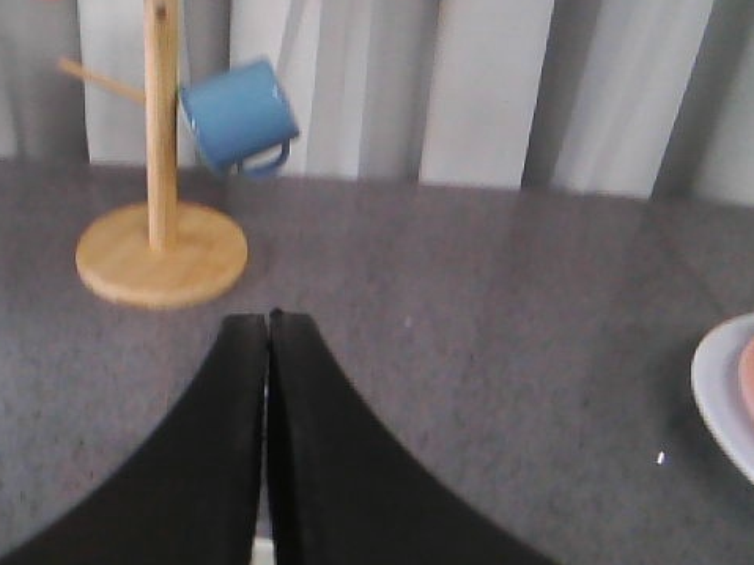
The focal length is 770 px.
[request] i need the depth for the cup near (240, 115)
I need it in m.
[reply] 0.522 m
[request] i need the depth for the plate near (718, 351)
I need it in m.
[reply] 0.501 m
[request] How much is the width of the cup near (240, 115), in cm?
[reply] 6.7 cm
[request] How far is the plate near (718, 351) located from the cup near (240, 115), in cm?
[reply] 34.4 cm
